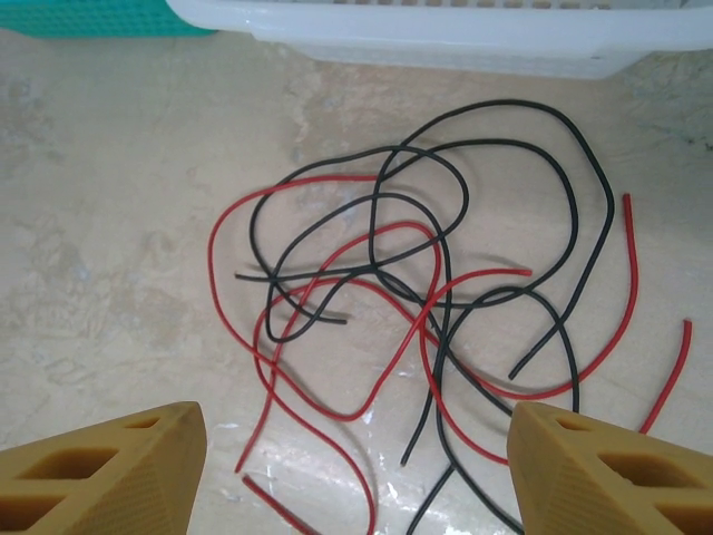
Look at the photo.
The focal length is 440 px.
If the centre marker had to be moved to sit on the teal basket at pixel [30, 17], should the marker go right or left?
left

Is the pixel column number of the teal basket at pixel [30, 17] lower than that of the image's centre column?
yes

